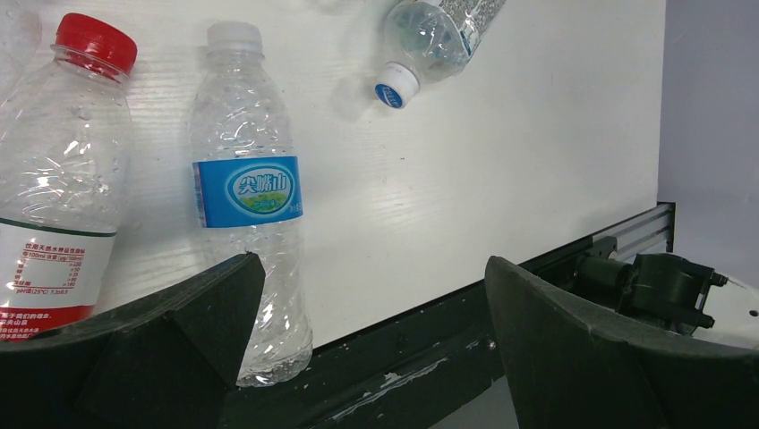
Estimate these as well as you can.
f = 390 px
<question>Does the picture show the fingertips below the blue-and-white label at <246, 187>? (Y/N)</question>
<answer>Y.</answer>
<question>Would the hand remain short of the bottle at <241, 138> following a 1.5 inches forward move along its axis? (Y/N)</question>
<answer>Y</answer>
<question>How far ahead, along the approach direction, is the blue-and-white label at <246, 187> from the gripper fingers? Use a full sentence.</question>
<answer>Depth-wise, along the approach, the blue-and-white label at <246, 187> lies in front of the fingers by 2.8 inches.</answer>
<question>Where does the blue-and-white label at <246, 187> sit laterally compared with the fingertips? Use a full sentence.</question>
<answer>The arm's lateral step to align the jaws with the blue-and-white label at <246, 187> is 2.9 inches to the left.</answer>
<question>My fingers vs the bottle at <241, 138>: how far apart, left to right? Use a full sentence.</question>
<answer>Seen from the wrist camera, the bottle at <241, 138> is offset from the fingertips by 3.1 inches to the left.</answer>
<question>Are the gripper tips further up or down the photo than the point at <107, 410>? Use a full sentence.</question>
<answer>In the photo, the gripper tips appear further up.</answer>
